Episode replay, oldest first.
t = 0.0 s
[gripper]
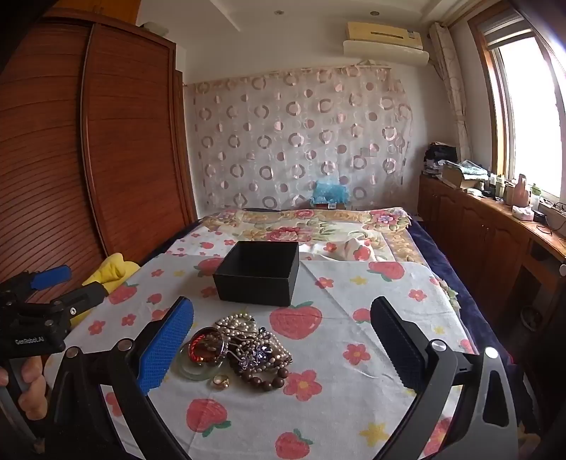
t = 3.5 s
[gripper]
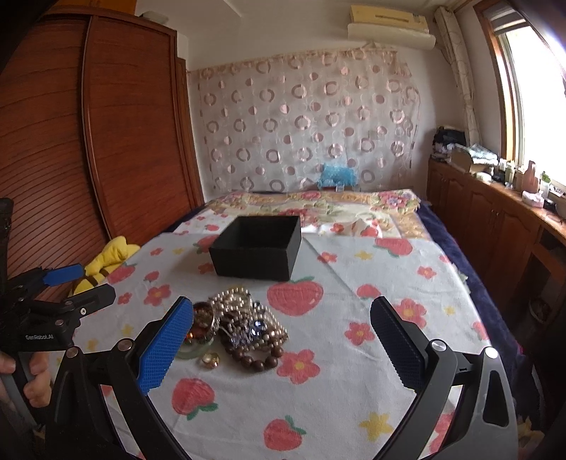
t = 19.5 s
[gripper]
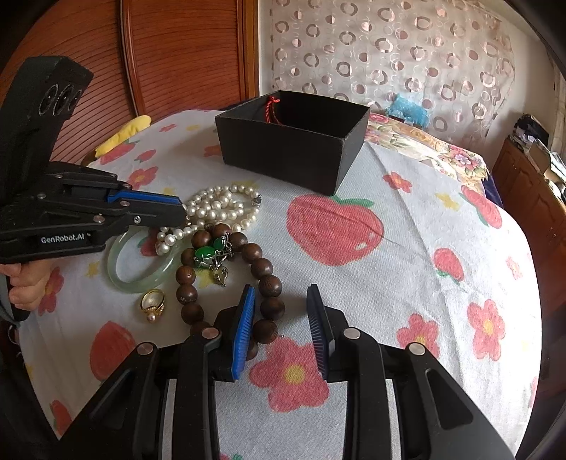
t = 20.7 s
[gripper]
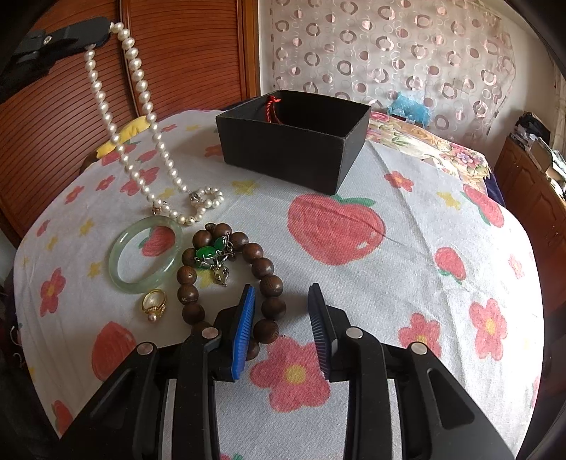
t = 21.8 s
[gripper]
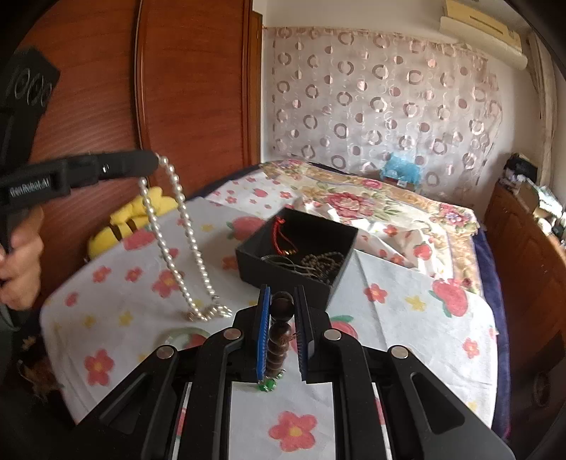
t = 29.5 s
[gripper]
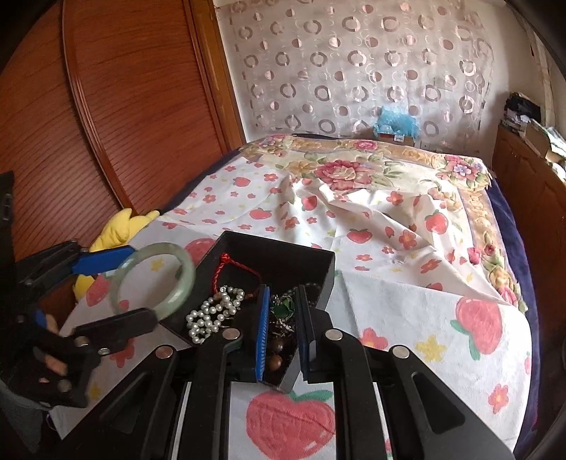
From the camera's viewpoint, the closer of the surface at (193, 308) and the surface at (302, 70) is the surface at (193, 308).
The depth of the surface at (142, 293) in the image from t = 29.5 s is twenty-seven centimetres.
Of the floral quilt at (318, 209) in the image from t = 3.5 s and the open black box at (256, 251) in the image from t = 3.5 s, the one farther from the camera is the floral quilt.
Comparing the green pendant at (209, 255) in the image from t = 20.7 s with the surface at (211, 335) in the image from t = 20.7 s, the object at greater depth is the green pendant at (209, 255) in the image from t = 20.7 s.
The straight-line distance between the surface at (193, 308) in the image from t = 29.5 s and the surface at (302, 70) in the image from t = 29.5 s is one hundred ninety-eight centimetres.
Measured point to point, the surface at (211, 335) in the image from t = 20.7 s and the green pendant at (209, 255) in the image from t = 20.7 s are seven centimetres apart.
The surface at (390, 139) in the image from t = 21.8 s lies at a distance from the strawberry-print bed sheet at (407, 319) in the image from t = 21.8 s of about one hundred ninety-two centimetres.
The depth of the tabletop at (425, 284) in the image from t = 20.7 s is thirteen centimetres.
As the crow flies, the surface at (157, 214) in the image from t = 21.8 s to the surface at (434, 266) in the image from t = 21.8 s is ninety-one centimetres.
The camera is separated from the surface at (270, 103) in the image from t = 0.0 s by one hundred eighty-six centimetres.
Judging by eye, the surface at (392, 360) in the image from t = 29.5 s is six centimetres from the camera.
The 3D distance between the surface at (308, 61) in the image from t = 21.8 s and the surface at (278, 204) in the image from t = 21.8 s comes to one hundred sixty-three centimetres.
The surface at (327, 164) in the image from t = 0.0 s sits two hundred seven centimetres from the camera.
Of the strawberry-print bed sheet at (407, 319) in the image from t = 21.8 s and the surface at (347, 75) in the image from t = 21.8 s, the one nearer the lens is the strawberry-print bed sheet at (407, 319) in the image from t = 21.8 s.
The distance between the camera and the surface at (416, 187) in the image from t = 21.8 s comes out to one hundred sixty-two centimetres.
